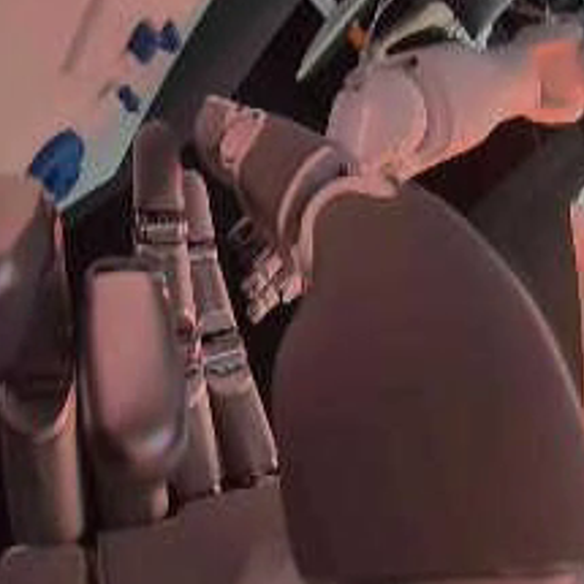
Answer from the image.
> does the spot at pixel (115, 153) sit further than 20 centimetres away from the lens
yes
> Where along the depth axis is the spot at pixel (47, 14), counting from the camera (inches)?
5.5 inches, roughly.
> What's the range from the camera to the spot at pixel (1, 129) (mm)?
About 161 millimetres from the camera.
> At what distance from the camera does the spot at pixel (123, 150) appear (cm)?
It's roughly 39.1 centimetres from the lens.
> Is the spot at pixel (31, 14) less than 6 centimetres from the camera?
no
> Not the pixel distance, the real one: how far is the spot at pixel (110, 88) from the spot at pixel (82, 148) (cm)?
~4.6 centimetres
